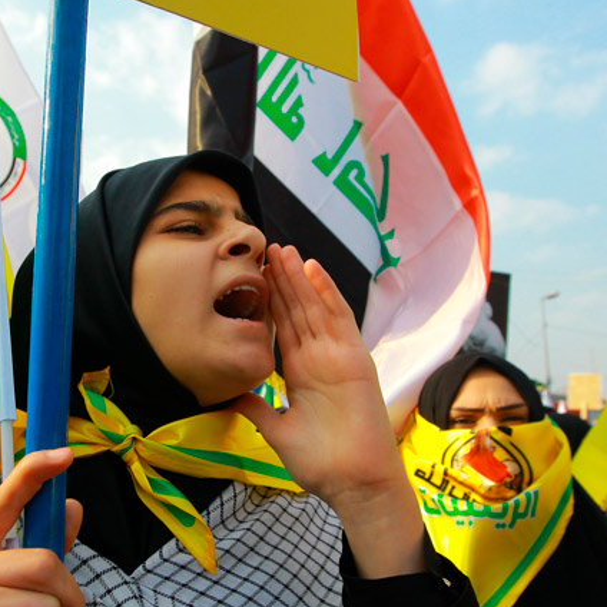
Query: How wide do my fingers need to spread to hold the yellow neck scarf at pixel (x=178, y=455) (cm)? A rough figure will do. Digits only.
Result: 9
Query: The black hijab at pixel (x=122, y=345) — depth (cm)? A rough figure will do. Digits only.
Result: 79
